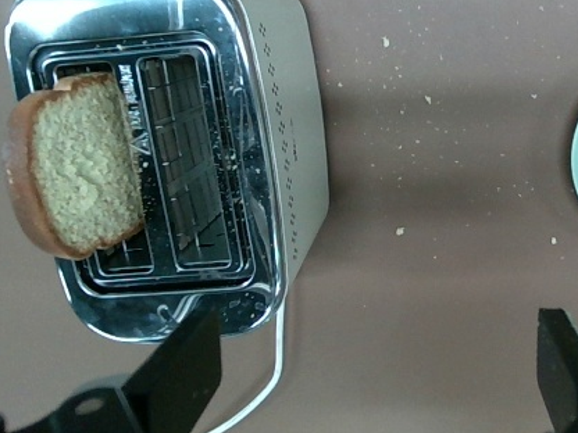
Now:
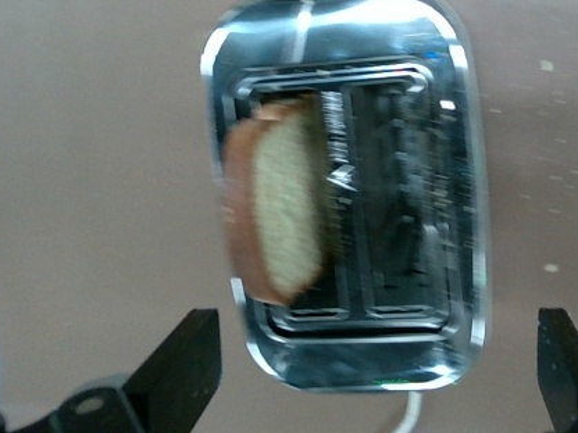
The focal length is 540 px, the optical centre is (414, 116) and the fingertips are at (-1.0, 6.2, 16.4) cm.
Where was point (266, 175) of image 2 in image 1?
[53, 140]
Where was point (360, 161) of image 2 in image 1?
[158, 129]
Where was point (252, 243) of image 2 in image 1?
[36, 202]
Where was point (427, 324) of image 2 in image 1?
[231, 276]
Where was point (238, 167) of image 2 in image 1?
[19, 133]
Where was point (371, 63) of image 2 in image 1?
[160, 37]
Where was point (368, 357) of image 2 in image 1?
[178, 308]
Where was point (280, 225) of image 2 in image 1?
[74, 187]
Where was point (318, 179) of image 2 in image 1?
[124, 146]
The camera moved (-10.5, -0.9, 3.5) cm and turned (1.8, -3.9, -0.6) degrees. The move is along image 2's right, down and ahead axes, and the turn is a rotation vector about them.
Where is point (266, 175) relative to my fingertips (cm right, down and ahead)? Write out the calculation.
Match in image 1: (53, 140)
Lens distortion: small
With the camera's turn undone = (53, 140) rotated by (-1.8, 3.9, 0.6) degrees = (103, 152)
Shift in x = 103 − 266 = -163 px
Pixels from centre = 103 − 414 = -311 px
Depth = (focal length × move right − pixels from centre × move ahead) ÷ shift = (540 × (-10.5) − (-311) × 3.5) ÷ (-163) = (-5670 − (-1088.5)) ÷ (-163) = -4581.5 ÷ (-163) = 28.1 cm
Right of the camera = (x − centre x) × depth ÷ focal length = (266 − 414) × 28.1 ÷ 540 = -7.7 cm
Down from the camera = (y − centre y) × depth ÷ focal length = (175 − 116) × 28.1 ÷ 540 = 3.1 cm
From the fingertips = (right, down, depth) − fingertips = (-7.7, 3.1, 28.1) − (-1.0, 6.2, 16.4) = (-6.7, -3.1, 11.7) cm
Would the fingertips close on that exact spot? no
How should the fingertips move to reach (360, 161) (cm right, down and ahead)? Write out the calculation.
Match in image 1: (158, 129)
Lens distortion: small
With the camera's turn undone = (158, 129) rotated by (-1.8, 3.9, 0.6) degrees = (201, 143)
Shift in x = 201 − 360 = -159 px
Pixels from centre = 201 − 414 = -213 px
Depth = (focal length × move right − pixels from centre × move ahead) ÷ shift = (540 × (-10.5) − (-213) × 3.5) ÷ (-159) = (-5670 − (-745.5)) ÷ (-159) = -4924.5 ÷ (-159) = 31.0 cm
Right of the camera = (x − centre x) × depth ÷ focal length = (360 − 414) × 31.0 ÷ 540 = -3.1 cm
Down from the camera = (y − centre y) × depth ÷ focal length = (161 − 116) × 31.0 ÷ 540 = 2.6 cm
From the fingertips = (right, down, depth) − fingertips = (-3.1, 2.6, 31.0) − (-1.0, 6.2, 16.4) = (-2.1, -3.6, 14.6) cm
Would the fingertips close on that exact spot? no
